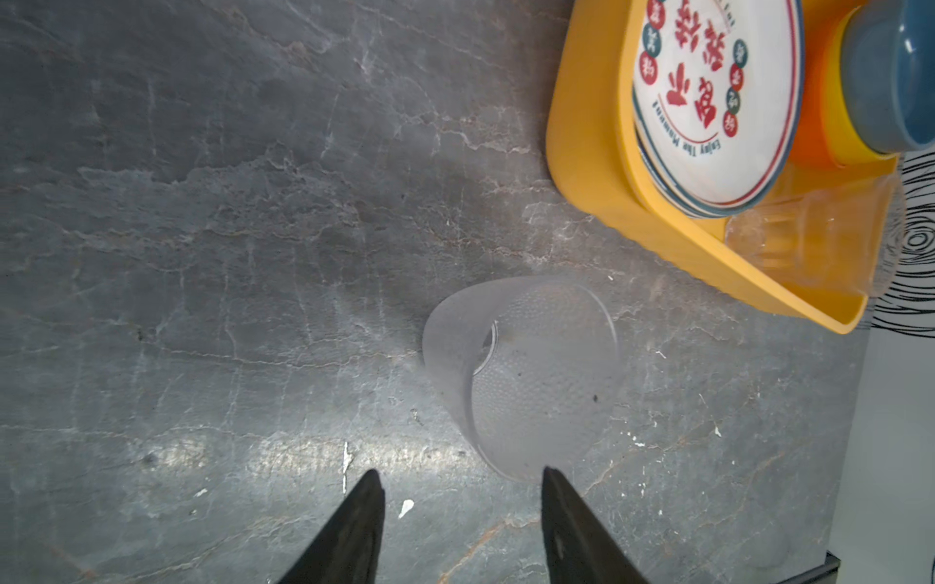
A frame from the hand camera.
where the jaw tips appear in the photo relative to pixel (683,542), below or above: Above.
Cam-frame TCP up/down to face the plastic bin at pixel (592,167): Up.
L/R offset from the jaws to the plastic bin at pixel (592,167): Right 66 millimeters.
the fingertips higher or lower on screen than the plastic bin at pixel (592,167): Lower.
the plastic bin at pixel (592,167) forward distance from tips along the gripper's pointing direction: 110 millimeters.
